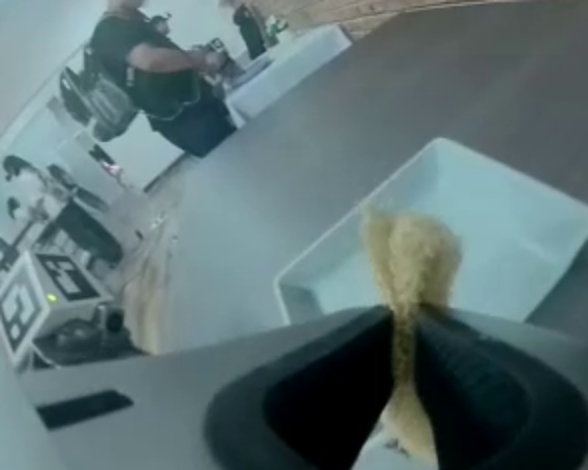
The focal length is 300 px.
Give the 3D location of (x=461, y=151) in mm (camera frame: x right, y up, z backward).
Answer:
(137, 67, -218)

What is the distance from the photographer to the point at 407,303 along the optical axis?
0.11 m

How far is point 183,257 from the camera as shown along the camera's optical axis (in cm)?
53.0

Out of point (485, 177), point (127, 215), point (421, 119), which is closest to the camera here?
point (485, 177)

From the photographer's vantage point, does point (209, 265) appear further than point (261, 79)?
No

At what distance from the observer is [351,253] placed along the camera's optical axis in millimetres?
280

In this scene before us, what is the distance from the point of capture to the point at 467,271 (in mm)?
198

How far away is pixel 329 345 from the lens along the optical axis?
0.293 ft

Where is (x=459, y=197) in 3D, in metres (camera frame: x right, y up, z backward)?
(0.140, 0.029, -0.234)

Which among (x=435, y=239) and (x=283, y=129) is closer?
(x=435, y=239)

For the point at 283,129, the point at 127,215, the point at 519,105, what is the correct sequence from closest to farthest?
1. the point at 519,105
2. the point at 283,129
3. the point at 127,215

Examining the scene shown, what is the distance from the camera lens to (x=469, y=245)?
0.21m

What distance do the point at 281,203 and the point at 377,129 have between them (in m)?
0.17

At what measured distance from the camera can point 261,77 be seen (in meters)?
1.22

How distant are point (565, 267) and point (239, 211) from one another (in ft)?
1.45

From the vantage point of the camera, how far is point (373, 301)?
24.0 centimetres

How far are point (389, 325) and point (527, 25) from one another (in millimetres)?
502

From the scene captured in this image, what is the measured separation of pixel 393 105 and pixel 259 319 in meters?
0.33

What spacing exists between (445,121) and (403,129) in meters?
0.06

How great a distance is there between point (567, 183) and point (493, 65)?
0.788ft

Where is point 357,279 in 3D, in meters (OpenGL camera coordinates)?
(0.053, -0.039, -0.265)

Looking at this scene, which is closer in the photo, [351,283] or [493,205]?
[493,205]

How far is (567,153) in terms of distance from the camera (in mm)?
175
